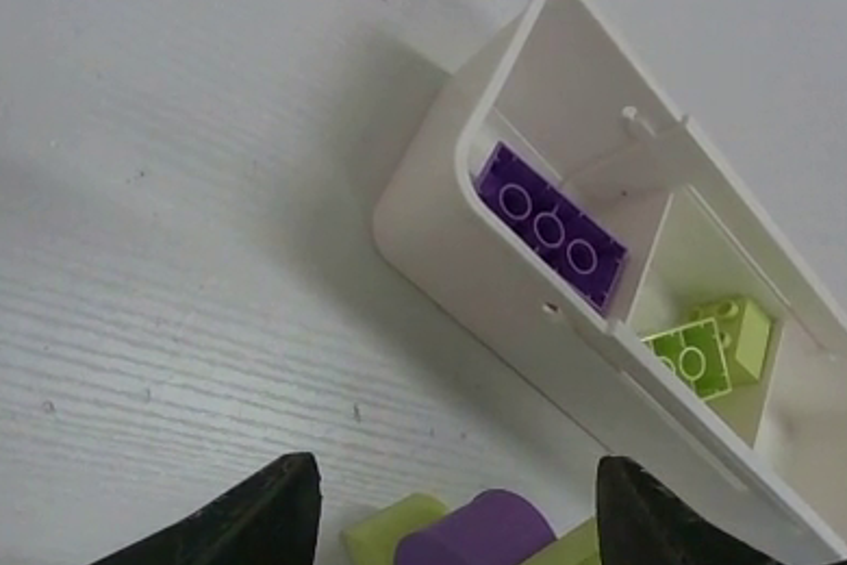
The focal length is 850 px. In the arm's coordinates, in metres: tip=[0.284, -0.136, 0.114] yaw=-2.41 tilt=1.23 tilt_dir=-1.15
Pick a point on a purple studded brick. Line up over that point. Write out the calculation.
Purple studded brick: pixel (537, 214)
Going straight down, the gripper lands at: (211, 507)
Offset right in the picture ~ 0.107 m
Offset up in the picture ~ 0.110 m
Picture right, in the arm's axes = (cos(yaw), sin(yaw)) = (cos(-2.41), sin(-2.41)) = (-0.744, -0.668)
Picture up, in the arm's axes = (-sin(yaw), cos(yaw)) = (0.668, -0.744)
Move = offset right * picture right + offset up * picture up = 0.107 * (-0.744, -0.668) + 0.110 * (0.668, -0.744) = (-0.006, -0.153) m
Target = tip + move = (0.284, -0.136) + (-0.006, -0.153) = (0.278, -0.289) m
Distance to move = sqrt((-0.006)**2 + (-0.153)**2) = 0.153 m
Already lined up (within 0.02 m)? 0.153 >= 0.02, so no
